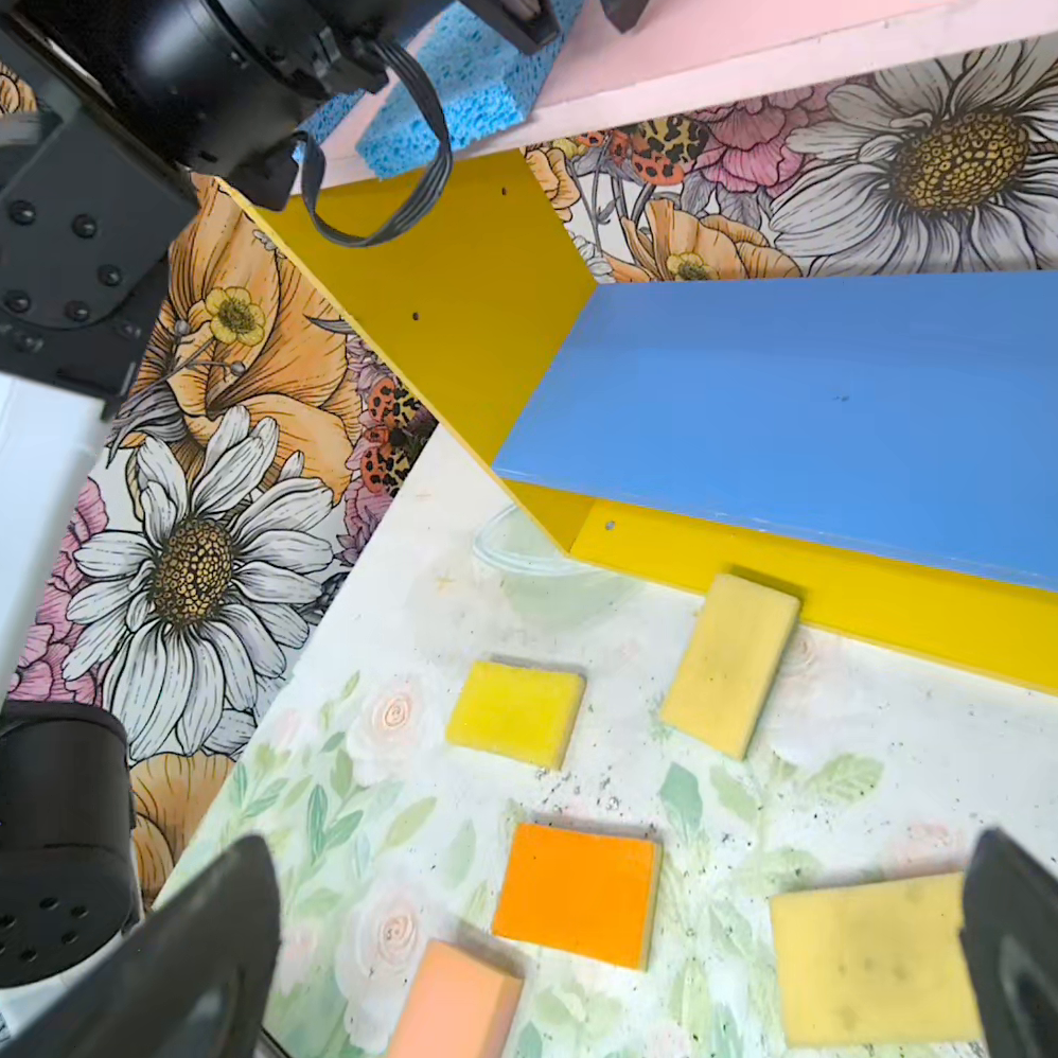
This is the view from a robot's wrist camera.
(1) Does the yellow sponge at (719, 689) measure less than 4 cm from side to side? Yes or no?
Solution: No
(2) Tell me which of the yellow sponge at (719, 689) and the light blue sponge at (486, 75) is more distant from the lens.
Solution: yellow sponge
